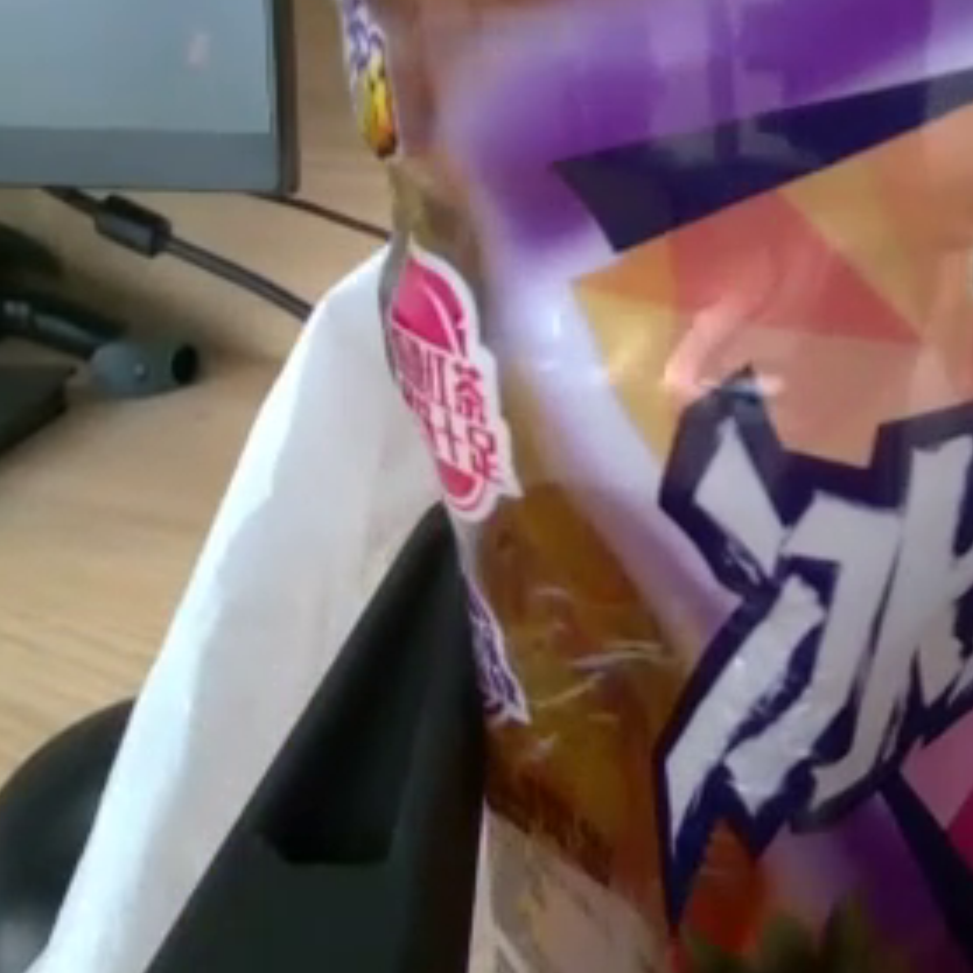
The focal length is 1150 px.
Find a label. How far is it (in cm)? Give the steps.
Position in the image: (442, 362)
Edge pixels: (406, 259), (493, 507)
Span in pixels = √((493 - 406)² + (507 - 259)²) = 263 px
True span ≈ 1.7 cm
Depth = focal length × true span / span in pixels = 1150 × 1.7 / 263 = 7.4 cm
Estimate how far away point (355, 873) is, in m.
0.078
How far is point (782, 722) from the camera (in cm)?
7.5
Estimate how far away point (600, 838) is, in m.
0.086
